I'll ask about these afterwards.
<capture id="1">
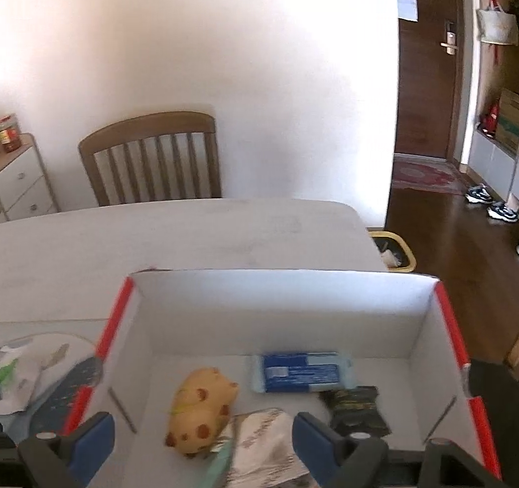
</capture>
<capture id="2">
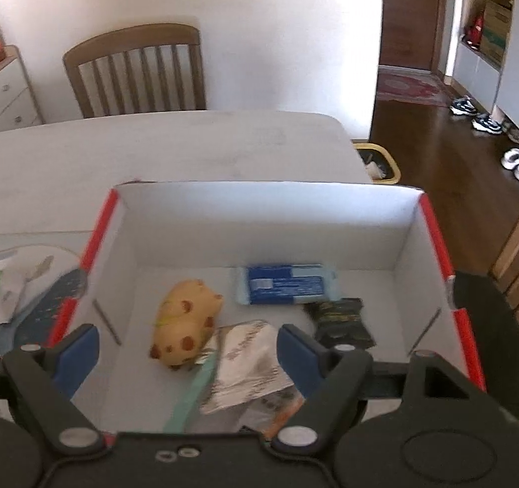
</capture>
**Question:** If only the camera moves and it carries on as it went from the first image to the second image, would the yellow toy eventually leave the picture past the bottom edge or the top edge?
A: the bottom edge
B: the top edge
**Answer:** B

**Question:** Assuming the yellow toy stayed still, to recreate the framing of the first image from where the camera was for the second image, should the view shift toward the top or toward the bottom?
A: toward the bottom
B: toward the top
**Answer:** B

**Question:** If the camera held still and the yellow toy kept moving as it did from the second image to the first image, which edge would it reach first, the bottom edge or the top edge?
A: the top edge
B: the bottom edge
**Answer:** B

